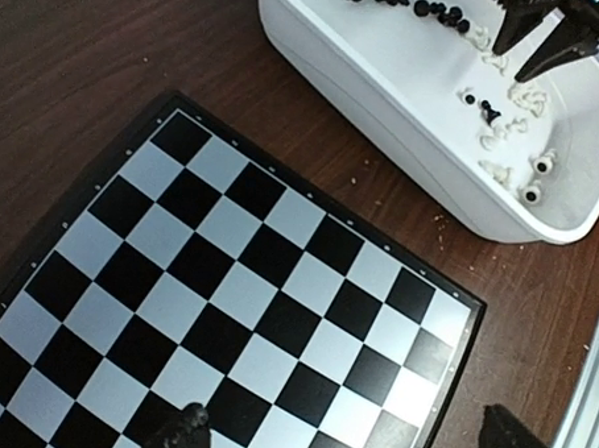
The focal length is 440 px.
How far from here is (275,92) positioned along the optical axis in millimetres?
344

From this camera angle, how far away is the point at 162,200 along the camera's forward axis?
27.3 centimetres

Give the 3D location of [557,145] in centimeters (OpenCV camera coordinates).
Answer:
(27.3, -8.2, 41.1)

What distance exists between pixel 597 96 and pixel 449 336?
0.319 metres

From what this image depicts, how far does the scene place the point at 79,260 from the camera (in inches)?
9.67

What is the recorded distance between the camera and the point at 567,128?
41.6cm

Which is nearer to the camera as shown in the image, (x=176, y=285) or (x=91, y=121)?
(x=176, y=285)

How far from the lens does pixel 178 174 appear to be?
282 millimetres

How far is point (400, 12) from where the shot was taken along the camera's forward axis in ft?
1.385

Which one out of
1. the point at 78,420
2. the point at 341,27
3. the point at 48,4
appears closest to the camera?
the point at 78,420

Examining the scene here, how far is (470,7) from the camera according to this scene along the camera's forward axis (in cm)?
43.9

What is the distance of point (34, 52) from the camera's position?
29.7 centimetres

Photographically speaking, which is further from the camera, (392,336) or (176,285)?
(392,336)

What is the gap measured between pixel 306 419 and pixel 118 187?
18.4cm

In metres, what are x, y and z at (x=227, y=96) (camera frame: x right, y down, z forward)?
(-0.057, -0.097, 0.331)

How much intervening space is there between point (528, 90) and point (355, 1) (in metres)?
0.214

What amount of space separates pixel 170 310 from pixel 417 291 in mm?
165

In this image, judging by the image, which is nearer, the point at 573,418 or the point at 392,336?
the point at 392,336

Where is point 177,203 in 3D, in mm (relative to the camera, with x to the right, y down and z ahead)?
(-77, -12, 275)

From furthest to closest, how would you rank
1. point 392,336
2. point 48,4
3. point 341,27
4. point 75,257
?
1. point 341,27
2. point 48,4
3. point 392,336
4. point 75,257

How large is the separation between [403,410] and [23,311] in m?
0.242

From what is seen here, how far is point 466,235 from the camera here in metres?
0.348

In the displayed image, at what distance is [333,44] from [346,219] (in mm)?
120
